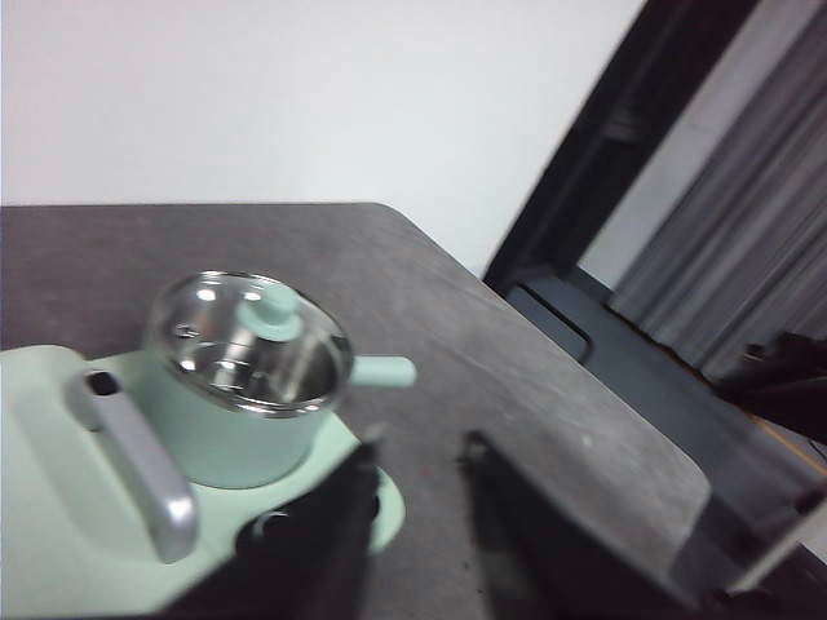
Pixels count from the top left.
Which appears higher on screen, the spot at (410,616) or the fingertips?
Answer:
the fingertips
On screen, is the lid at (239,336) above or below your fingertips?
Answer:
above
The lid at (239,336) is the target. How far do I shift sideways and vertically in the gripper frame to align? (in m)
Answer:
0.144 m left and 0.108 m down
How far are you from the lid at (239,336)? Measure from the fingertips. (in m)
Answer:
around 0.364 m
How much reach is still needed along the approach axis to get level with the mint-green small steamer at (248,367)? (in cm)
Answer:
around 29.4 cm
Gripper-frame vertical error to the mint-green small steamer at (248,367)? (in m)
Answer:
0.124 m down
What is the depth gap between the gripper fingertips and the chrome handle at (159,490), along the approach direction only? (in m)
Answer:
around 0.185 m
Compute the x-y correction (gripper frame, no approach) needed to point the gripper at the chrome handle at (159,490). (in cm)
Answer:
15.7 cm left and 15.1 cm down
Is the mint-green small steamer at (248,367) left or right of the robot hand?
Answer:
left
